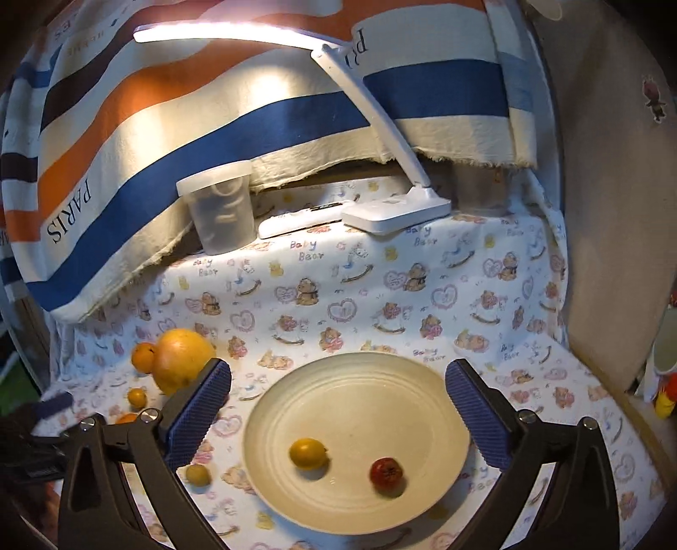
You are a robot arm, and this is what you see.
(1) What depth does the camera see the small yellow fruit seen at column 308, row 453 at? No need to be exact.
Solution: It's about 7 inches away.
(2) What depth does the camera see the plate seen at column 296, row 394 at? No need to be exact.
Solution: It's about 10 inches away.
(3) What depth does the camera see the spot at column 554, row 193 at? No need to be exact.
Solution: It's about 10 inches away.
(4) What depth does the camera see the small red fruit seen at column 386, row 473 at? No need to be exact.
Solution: It's about 6 inches away.
